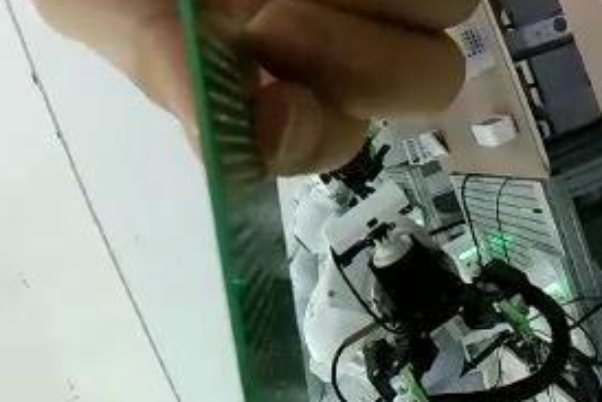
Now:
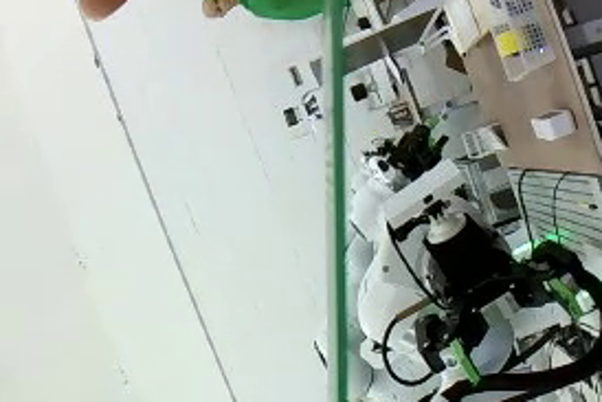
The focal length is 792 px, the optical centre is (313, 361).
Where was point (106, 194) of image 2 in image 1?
[48, 212]
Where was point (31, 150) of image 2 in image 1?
out of view
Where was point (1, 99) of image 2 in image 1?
out of view
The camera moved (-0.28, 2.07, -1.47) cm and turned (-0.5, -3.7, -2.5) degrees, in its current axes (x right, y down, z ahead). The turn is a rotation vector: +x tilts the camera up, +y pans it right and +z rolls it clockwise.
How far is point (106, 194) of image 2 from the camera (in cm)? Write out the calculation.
In image 1: (48, 212)
Lens distortion: too large to triangulate
Estimated depth ≈ 519.2 cm
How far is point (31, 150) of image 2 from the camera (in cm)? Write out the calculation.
In image 1: out of view, so can't triangulate
Estimated depth ≈ 507.1 cm
